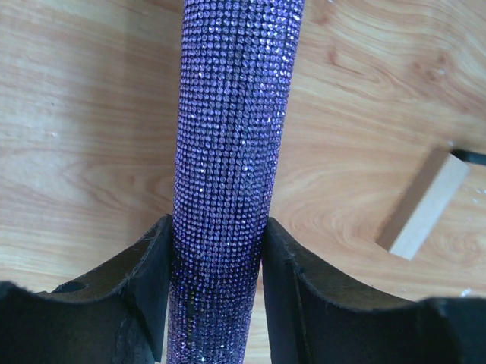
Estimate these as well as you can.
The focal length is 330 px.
<question>Work out how long the small wooden block is. No need to be exact.</question>
<answer>3 inches</answer>
<question>will need to grip the small wooden block, how wide is it
No need to be exact.</question>
<answer>1 inch</answer>
<question>Depth estimate for the small wooden block, please. No need to be exact.</question>
<answer>8 inches</answer>
